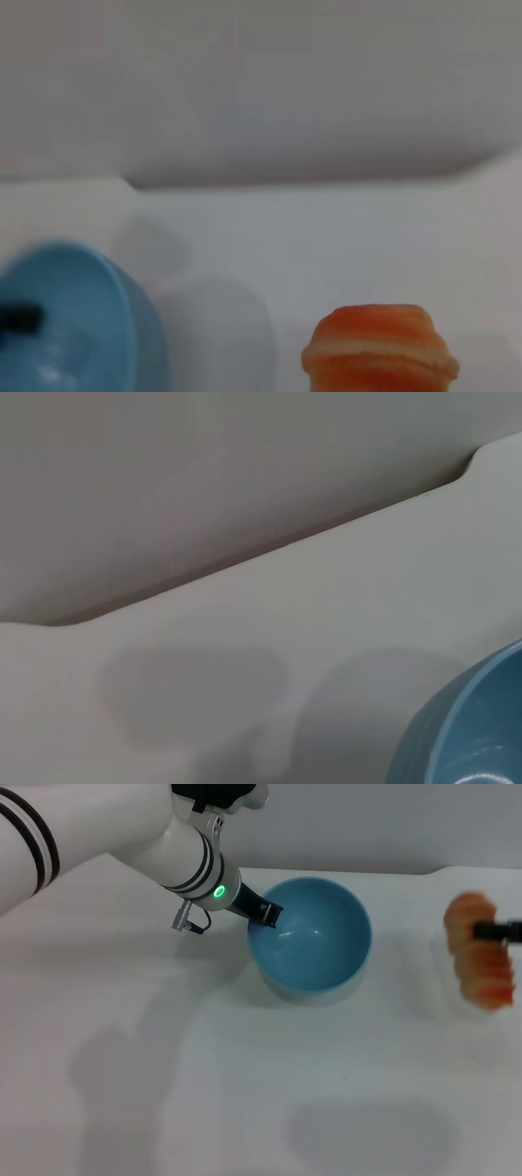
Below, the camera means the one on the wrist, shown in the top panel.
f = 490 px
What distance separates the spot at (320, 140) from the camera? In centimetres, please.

43.0 centimetres

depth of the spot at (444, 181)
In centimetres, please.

40.1 centimetres

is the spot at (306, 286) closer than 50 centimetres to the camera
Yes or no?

yes

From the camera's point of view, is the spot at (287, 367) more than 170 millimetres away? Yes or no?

yes

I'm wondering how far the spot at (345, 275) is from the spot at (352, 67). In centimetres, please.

15.4 centimetres

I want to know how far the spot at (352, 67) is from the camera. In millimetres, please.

360 millimetres

